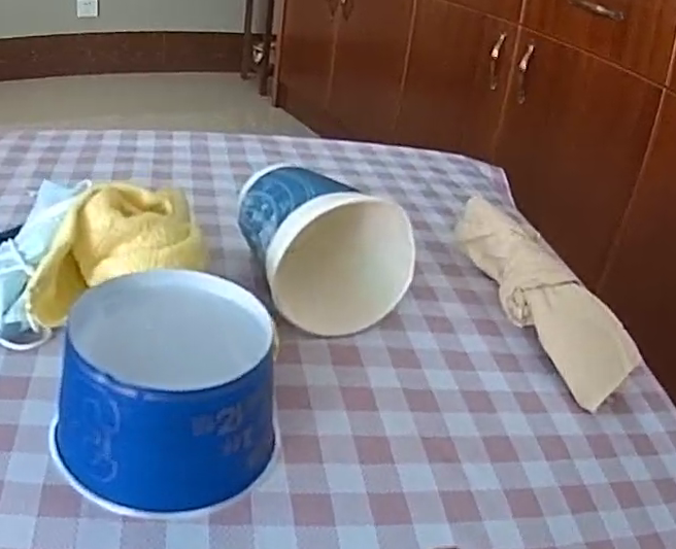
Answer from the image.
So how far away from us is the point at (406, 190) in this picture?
around 49.2 cm
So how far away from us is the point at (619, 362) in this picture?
around 29.6 cm
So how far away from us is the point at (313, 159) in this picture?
around 51.5 cm
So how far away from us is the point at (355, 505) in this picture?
around 21.5 cm
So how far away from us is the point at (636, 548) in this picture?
around 22.3 cm
